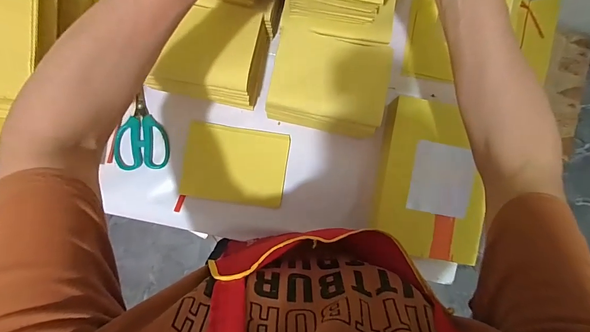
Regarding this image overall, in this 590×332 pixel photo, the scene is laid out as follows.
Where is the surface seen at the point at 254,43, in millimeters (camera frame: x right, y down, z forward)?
(-55, -167, 435)

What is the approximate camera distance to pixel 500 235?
0.256m

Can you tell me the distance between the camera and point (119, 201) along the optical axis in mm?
497

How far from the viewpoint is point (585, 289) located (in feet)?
0.671

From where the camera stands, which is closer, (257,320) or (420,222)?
(257,320)

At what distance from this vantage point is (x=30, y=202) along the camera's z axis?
202 millimetres

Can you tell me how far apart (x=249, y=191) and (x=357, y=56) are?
0.261 m

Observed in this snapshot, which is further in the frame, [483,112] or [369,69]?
[369,69]

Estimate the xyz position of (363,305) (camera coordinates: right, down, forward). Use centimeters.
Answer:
(5.1, 10.4, 23.8)

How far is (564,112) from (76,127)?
1.711m

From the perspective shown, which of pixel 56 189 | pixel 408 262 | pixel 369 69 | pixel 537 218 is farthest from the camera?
pixel 369 69

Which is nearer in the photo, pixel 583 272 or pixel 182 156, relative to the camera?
pixel 583 272

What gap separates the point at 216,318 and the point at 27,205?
0.468 ft

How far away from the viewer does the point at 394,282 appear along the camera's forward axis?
26.3cm

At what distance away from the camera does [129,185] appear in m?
0.504

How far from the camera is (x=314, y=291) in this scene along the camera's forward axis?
0.873 feet

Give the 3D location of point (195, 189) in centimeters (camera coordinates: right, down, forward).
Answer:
(-16.0, 3.8, 51.5)

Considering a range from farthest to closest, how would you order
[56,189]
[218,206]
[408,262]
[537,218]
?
[218,206]
[408,262]
[537,218]
[56,189]

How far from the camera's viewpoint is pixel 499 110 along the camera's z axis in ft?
0.950

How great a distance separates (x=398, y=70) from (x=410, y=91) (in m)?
0.042

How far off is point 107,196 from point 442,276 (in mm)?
551

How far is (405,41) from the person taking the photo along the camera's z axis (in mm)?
537

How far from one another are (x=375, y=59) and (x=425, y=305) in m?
0.324
